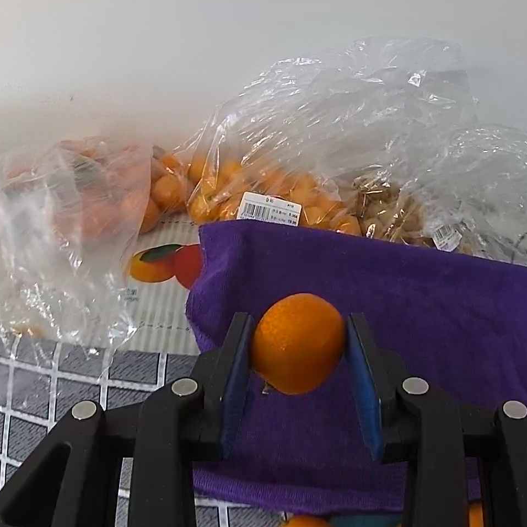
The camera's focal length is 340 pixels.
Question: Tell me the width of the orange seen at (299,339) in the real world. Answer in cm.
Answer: approx. 2.9 cm

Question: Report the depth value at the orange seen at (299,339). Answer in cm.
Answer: approx. 10.2 cm

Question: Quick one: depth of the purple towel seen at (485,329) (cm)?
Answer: approx. 27.1 cm

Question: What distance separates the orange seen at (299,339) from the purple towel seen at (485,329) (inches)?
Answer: approx. 9.8 in

